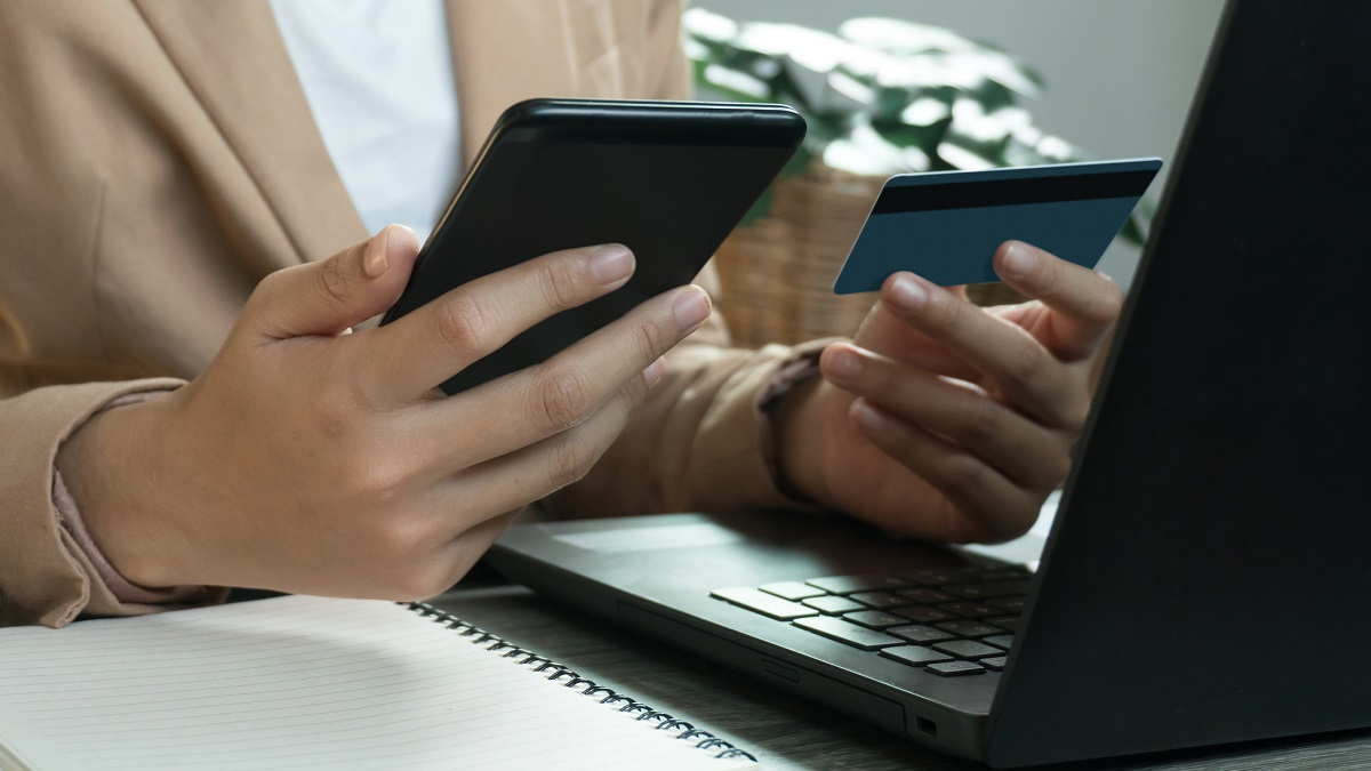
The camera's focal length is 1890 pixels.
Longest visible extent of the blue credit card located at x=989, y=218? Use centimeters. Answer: 9.5 cm
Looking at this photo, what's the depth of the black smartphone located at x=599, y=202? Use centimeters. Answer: 46.5 cm
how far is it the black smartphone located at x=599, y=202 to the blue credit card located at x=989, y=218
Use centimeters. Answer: 14.0 cm
